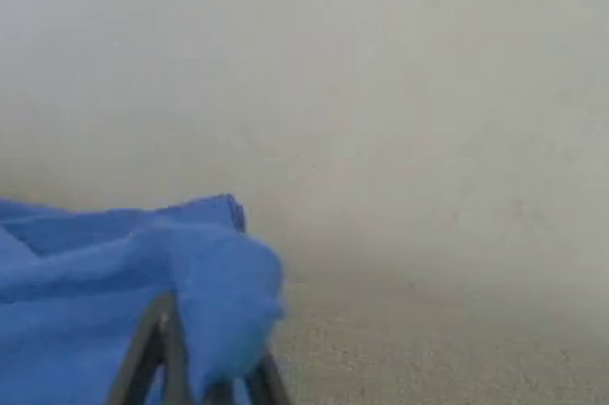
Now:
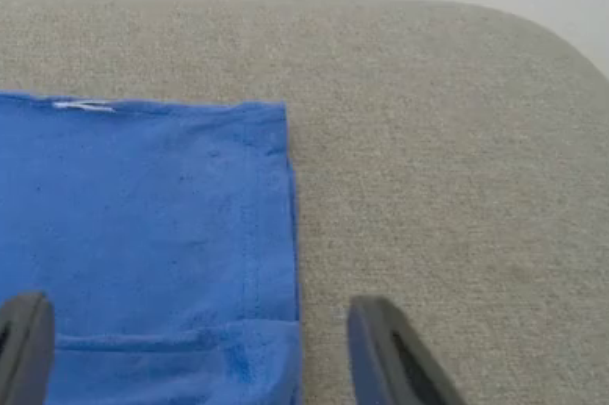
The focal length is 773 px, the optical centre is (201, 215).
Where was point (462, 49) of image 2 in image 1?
out of view
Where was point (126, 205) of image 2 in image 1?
out of view
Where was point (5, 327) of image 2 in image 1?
on the gripper
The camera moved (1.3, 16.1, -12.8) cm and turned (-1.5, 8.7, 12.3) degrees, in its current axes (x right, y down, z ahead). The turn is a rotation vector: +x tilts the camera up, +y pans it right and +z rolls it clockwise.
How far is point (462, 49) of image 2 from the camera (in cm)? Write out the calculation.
Same point in image 1: out of view, so can't triangulate
Depth ≈ 42.5 cm
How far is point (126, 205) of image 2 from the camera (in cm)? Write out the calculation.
Same point in image 1: out of view, so can't triangulate
Depth ≈ 29.0 cm
